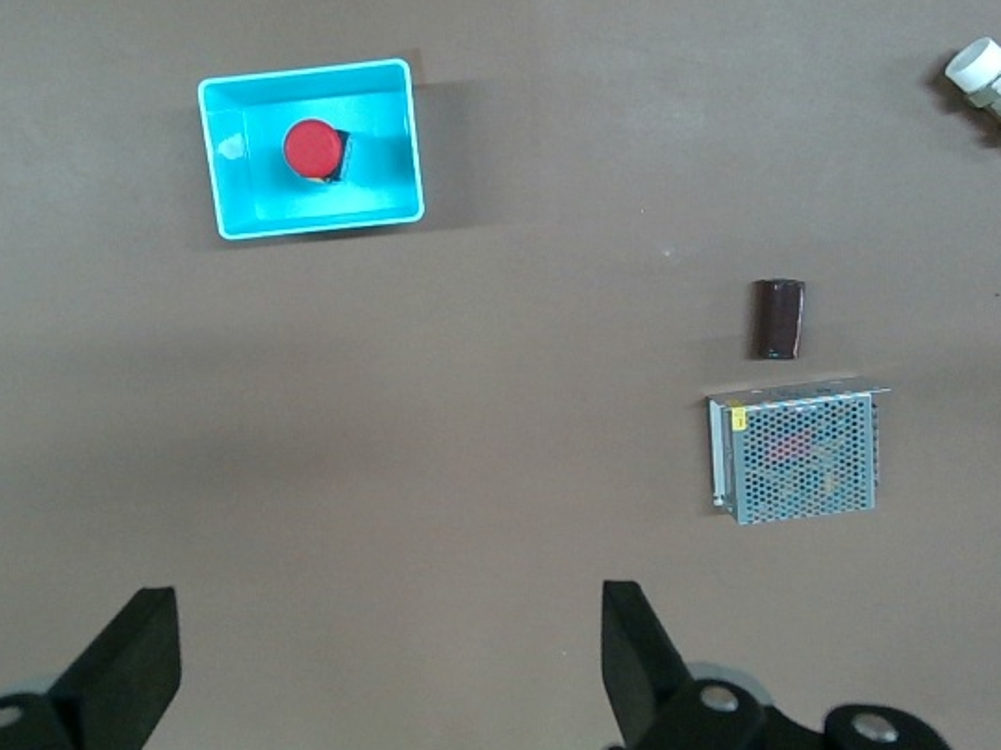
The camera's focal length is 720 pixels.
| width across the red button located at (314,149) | 4.1 centimeters |
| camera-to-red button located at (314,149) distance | 48.1 centimeters |
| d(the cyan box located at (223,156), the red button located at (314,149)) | 7.4 centimeters |
